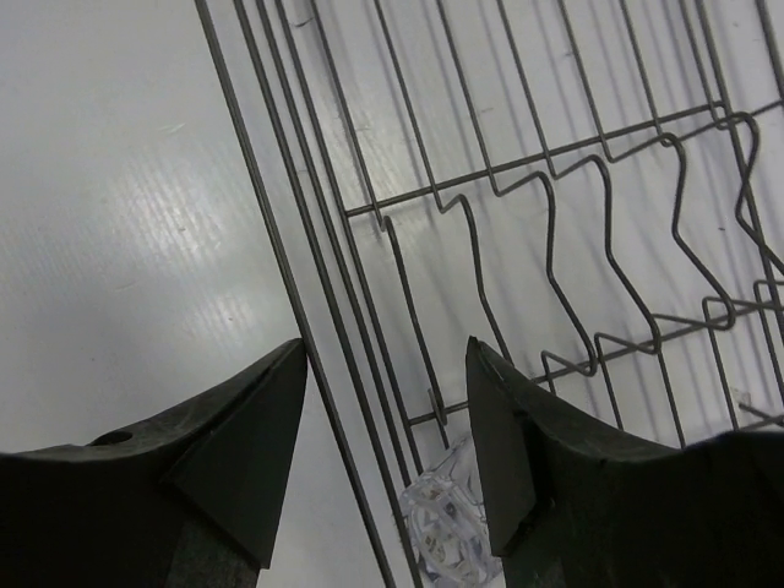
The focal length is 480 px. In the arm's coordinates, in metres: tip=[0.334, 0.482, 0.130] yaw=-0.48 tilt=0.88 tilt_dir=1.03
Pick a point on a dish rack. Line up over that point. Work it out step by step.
Dish rack: at (559, 196)
Spot straight below the gripper: (379, 326)
Offset right in the image ≈ 0.099 m
Offset up in the image ≈ 0.071 m
Image right, in the arm's axes = (cos(yaw), sin(yaw)) = (cos(-0.48), sin(-0.48)) = (0.887, -0.462)
Image up, in the arm's axes = (-sin(yaw), cos(yaw)) = (0.462, 0.887)
Move = offset right × image right + offset up × image up = 0.099 × (0.887, -0.462) + 0.071 × (0.462, 0.887) = (0.121, 0.017) m
New position = tip + move = (0.334, 0.482) + (0.121, 0.017) = (0.455, 0.499) m
Distance to move = √(0.121² + 0.017²) = 0.122 m
Already lined up (within 0.02 m)? 0.122 ≥ 0.02, so no
